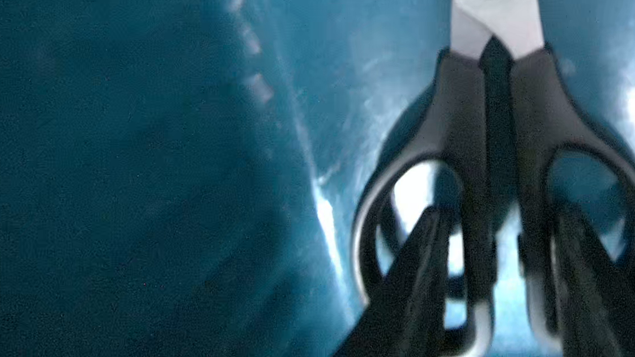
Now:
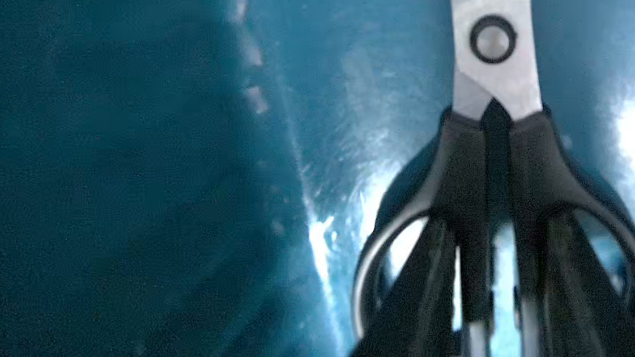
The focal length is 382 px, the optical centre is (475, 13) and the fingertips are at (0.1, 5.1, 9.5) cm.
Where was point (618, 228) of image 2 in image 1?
[622, 168]
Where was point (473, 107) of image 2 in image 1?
[472, 45]
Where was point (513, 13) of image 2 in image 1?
out of view
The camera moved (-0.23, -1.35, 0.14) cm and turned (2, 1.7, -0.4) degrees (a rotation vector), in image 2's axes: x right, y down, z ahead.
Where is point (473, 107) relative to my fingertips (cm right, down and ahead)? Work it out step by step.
In image 1: (472, 45)
Lens distortion: small, but non-square pixels can throw off triangulation
Depth ≈ 8.5 cm
Right of the camera = (x - centre x) · depth / focal length = (473 - 475) · 8.5 / 382 = 0.0 cm
Down from the camera = (y - centre y) · depth / focal length = (107 - 13) · 8.5 / 382 = 2.1 cm
From the fingertips = (right, down, depth) - fingertips = (0.0, 2.1, 8.5) - (0.1, 5.1, 9.5) = (-0.1, -3.0, -1.0) cm
Between the fingers? no
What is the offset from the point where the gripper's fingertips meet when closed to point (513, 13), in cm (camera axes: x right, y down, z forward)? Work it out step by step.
In image 1: out of view, so can't triangulate
Depth ≈ 8.5 cm
Right of the camera = (x - centre x) · depth / focal length = (513 - 475) · 8.5 / 382 = 0.8 cm
Down from the camera = (y - centre y) · depth / focal length = (13 - 13) · 8.5 / 382 = 0.0 cm
From the fingertips = (right, down, depth) - fingertips = (0.8, 0.0, 8.5) - (0.1, 5.1, 9.5) = (0.7, -5.1, -1.0) cm
Between the fingers? no
